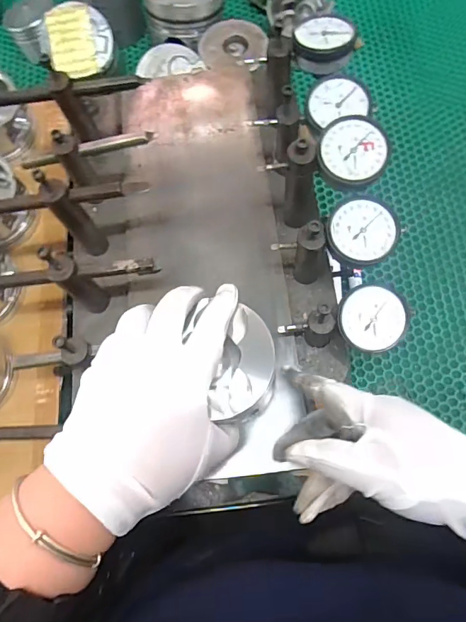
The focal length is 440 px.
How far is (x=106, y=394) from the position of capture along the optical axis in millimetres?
276

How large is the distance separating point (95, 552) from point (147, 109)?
435 mm

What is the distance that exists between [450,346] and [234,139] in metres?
0.34

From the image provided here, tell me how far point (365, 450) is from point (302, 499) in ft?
0.26

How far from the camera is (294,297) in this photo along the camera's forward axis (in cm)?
40.8

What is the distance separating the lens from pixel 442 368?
51.1 cm

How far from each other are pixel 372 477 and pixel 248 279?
21.0 centimetres

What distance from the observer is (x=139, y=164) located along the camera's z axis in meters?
0.46

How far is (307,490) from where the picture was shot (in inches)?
12.37

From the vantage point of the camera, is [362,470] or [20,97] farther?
[20,97]

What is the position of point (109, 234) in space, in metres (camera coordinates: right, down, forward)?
(-0.126, -0.078, 0.446)

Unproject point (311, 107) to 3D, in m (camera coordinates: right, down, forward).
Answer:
(0.067, -0.175, 0.377)

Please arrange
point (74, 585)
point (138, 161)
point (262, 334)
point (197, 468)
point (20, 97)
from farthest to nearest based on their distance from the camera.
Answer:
1. point (138, 161)
2. point (20, 97)
3. point (262, 334)
4. point (197, 468)
5. point (74, 585)

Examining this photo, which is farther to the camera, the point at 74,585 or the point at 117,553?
the point at 117,553

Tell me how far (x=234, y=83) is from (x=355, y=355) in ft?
1.11

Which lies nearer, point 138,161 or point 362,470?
point 362,470

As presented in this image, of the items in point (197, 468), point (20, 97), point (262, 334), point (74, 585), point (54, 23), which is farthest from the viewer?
point (54, 23)

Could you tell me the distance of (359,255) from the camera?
337mm

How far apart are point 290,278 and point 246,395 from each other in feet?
0.52

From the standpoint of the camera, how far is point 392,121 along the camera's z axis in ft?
2.06

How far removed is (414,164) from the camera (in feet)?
1.98

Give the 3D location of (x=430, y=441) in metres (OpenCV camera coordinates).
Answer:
(0.118, 0.078, 0.262)

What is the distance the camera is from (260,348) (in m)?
0.30
